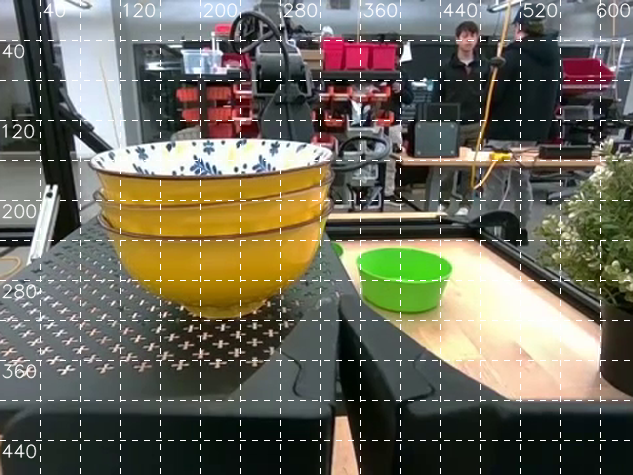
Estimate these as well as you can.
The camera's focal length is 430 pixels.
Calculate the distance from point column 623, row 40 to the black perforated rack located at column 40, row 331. 6094 millimeters
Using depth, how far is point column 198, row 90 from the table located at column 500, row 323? 3202 millimeters
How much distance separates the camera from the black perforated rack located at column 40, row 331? 206 millimeters
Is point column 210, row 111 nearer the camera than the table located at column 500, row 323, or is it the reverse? the table located at column 500, row 323
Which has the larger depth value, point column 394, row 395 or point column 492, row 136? point column 492, row 136
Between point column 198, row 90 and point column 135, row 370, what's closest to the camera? point column 135, row 370
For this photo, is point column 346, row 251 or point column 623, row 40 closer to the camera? point column 346, row 251
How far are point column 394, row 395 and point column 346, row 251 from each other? 732 millimeters
